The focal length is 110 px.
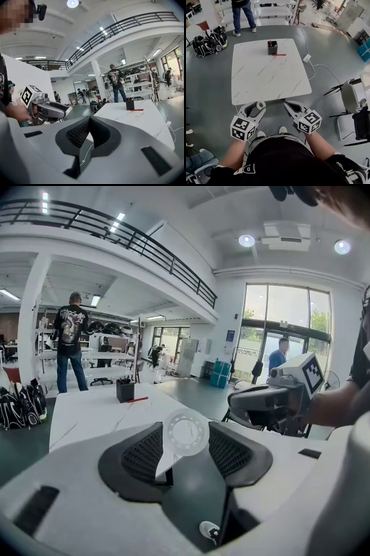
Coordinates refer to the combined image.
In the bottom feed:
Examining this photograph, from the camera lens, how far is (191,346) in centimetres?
483.2

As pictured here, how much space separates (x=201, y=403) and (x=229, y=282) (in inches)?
205.05

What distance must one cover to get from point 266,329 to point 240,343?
1.149m

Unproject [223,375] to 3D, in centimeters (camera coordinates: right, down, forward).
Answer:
(129.6, 13.7, 362.4)

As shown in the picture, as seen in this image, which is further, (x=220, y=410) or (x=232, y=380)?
(x=232, y=380)

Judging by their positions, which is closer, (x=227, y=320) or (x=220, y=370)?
(x=220, y=370)

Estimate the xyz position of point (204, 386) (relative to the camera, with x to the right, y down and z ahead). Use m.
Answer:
(0.648, 0.528, 3.647)

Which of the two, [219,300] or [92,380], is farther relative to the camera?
[219,300]

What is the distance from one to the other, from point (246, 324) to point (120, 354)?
4608mm

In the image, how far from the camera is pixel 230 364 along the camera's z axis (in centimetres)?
353.9

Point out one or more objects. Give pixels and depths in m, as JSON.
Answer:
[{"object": "tape", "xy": [186, 433], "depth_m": 0.446}]

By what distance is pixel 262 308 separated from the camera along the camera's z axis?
137.39 inches

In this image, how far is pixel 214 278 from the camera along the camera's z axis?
4.003m

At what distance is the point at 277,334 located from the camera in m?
3.307

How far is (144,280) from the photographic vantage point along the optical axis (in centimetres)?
180.6

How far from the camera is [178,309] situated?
409.5 centimetres

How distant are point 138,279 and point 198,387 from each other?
3234mm

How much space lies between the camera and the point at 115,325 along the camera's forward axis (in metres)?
1.958
